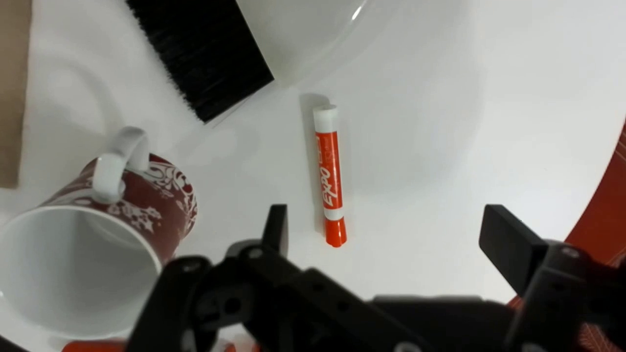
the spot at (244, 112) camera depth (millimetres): 265
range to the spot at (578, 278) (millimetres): 98
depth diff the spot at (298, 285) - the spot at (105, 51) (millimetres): -148
